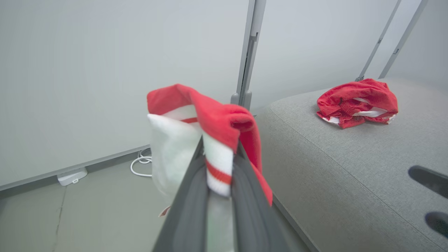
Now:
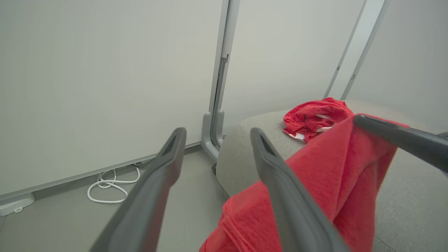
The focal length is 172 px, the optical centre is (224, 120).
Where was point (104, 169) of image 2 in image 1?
[143, 147]
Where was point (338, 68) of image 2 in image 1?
[379, 41]
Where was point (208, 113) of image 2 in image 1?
[236, 94]
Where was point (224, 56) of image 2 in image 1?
[254, 34]
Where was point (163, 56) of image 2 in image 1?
[193, 39]
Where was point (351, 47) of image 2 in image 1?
[396, 16]
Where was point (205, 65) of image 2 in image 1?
[234, 45]
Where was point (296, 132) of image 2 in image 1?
[330, 116]
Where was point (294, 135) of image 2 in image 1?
[328, 118]
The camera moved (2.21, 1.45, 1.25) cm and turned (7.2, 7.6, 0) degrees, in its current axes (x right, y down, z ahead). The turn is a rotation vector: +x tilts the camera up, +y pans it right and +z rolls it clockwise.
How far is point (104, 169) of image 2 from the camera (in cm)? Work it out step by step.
Match in image 1: (143, 147)
Lens distortion: small
Corrected for the turn = (143, 147) rotated by (-7.2, -7.6, 0) degrees = (110, 173)
Disparity in x = 110 - 104 = 6 px, too small to triangulate
Estimated depth: about 63.4 cm
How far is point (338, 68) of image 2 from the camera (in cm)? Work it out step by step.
Match in image 1: (379, 41)
Lens distortion: too large to triangulate
Estimated depth: about 128.5 cm
